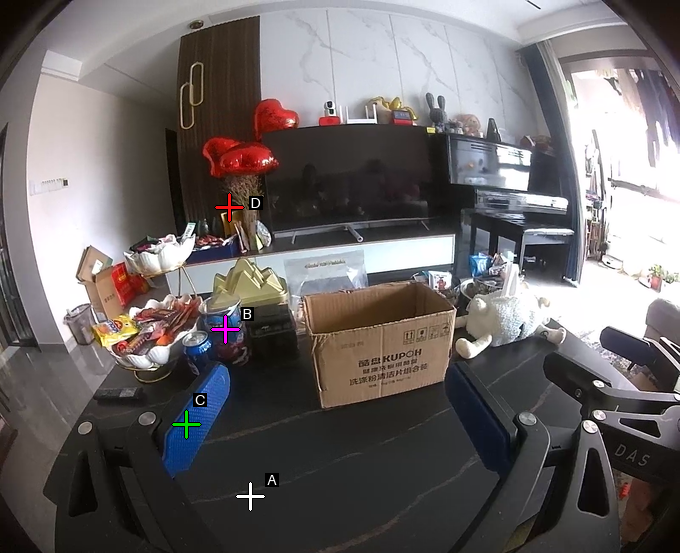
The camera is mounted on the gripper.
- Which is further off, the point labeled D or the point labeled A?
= point labeled D
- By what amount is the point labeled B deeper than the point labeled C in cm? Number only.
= 41.5
